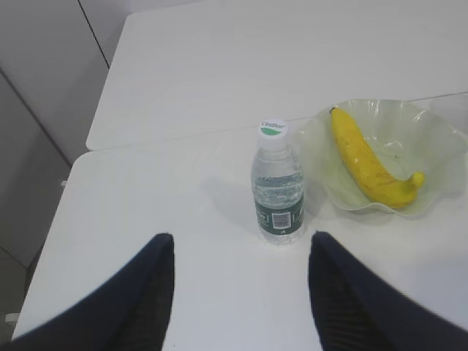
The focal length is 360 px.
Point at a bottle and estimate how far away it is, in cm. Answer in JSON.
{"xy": [278, 186], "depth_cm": 38.0}
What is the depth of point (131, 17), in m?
1.00
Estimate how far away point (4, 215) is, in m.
1.15
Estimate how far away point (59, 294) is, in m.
0.46
